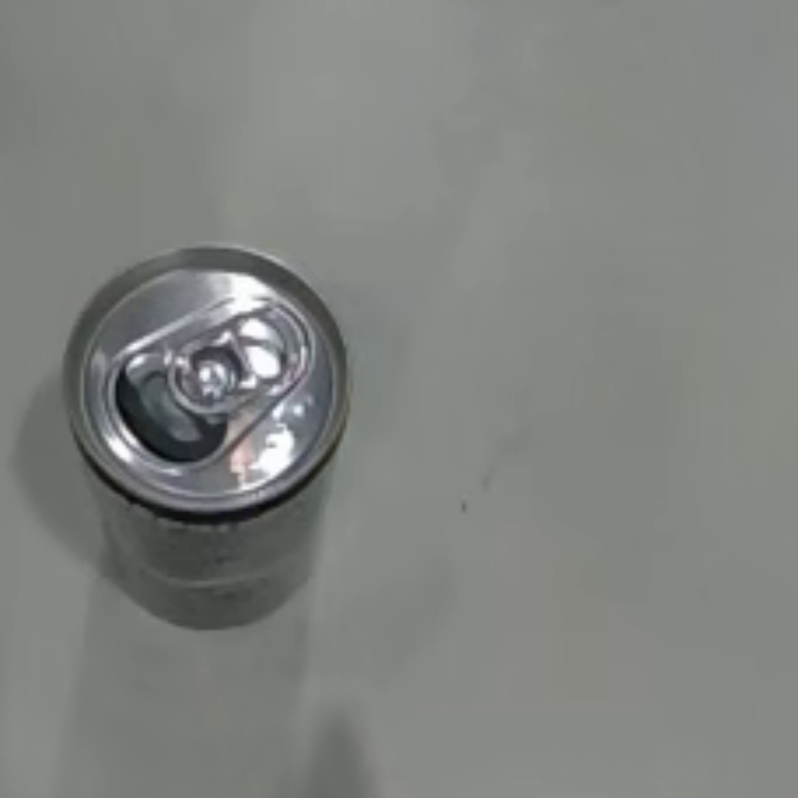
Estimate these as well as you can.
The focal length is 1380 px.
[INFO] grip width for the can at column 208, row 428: 0.047 m.
